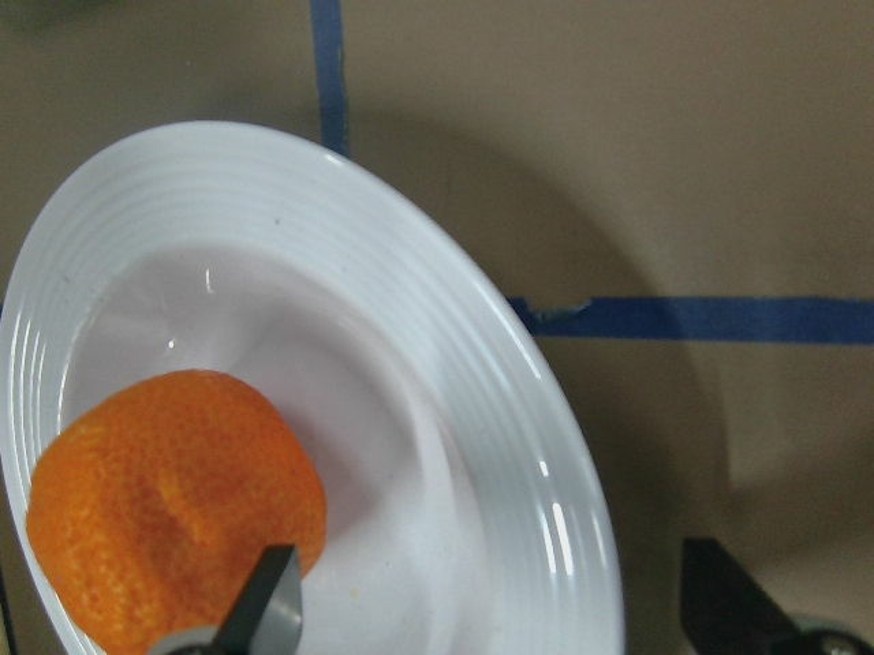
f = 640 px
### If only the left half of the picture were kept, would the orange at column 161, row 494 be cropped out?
no

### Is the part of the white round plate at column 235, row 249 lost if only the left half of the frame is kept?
no

